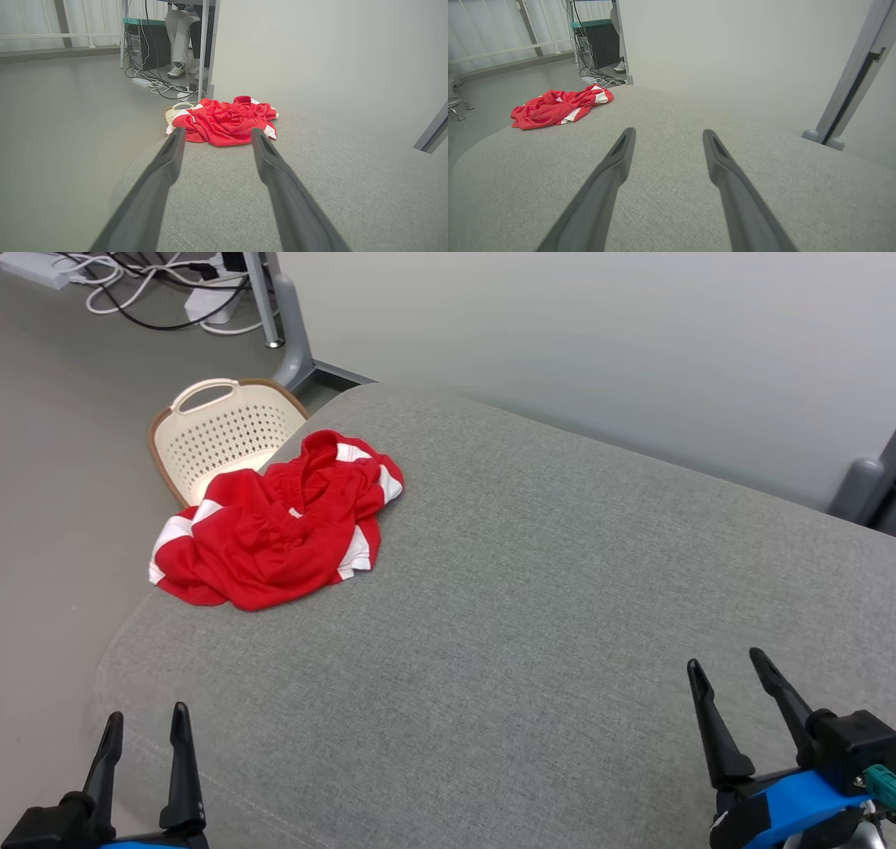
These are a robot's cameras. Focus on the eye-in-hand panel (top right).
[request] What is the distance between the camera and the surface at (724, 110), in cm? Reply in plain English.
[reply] The surface at (724, 110) sits 72.8 centimeters from the camera.
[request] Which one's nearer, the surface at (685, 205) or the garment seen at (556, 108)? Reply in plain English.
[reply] In the depth comparison of the surface at (685, 205) and the garment seen at (556, 108), the closer one is the surface at (685, 205).
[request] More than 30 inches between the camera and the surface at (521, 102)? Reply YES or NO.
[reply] YES.
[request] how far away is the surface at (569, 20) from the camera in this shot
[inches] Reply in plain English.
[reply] The surface at (569, 20) sits 69.8 inches from the camera.
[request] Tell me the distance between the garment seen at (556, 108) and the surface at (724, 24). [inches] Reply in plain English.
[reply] In the real scene, the garment seen at (556, 108) and the surface at (724, 24) are separated by 22.8 inches, point to point.
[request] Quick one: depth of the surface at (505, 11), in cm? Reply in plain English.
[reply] The surface at (505, 11) appears at a camera distance of 193.5 centimeters.
